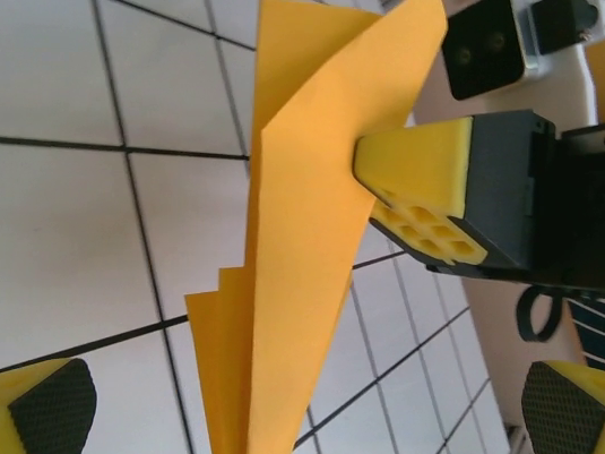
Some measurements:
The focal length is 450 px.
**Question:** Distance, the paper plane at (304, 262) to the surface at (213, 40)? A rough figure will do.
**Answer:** 26 centimeters.

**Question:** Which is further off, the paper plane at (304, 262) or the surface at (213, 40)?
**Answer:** The surface at (213, 40).

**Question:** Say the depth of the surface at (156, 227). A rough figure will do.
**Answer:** 25 centimeters.

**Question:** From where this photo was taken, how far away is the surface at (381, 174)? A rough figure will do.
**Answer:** 15 centimeters.

